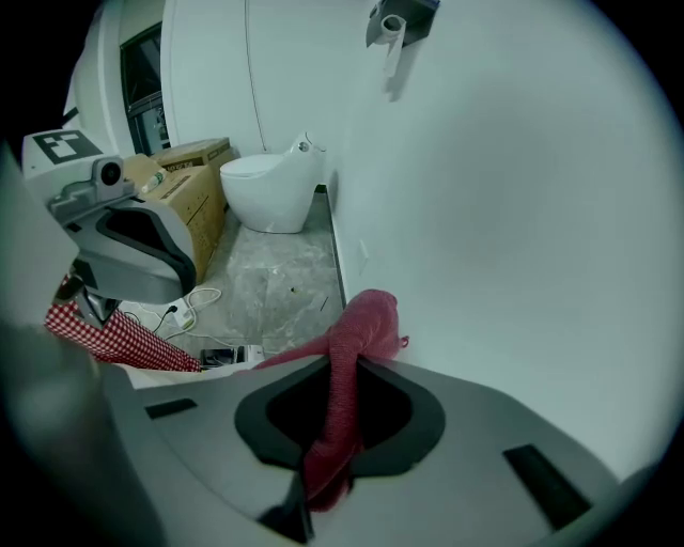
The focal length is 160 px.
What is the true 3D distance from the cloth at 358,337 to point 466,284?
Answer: 0.177 meters.
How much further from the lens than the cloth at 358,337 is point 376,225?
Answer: 0.355 meters.
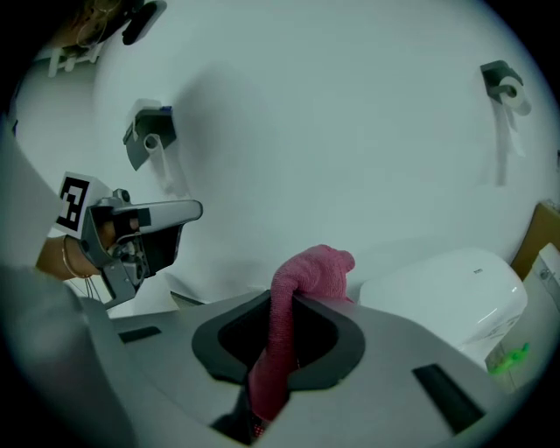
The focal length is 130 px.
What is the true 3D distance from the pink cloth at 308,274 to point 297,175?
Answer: 0.244 meters.
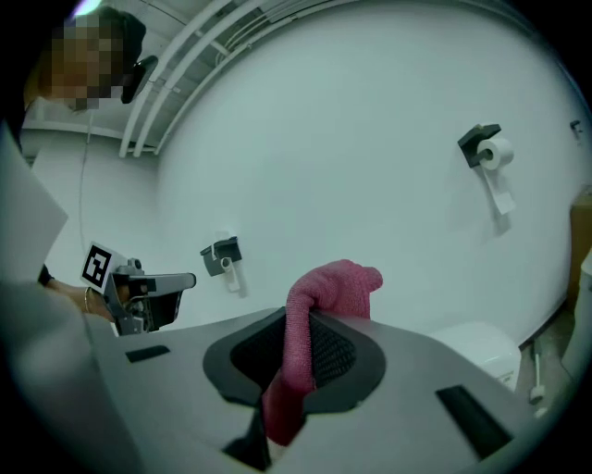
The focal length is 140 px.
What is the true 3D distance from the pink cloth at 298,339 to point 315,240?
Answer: 0.401 meters.
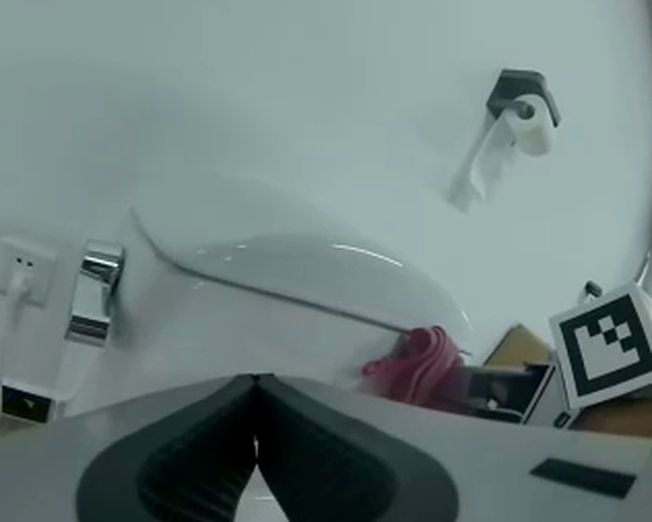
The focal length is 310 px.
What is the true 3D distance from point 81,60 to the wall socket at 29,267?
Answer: 0.299 meters.
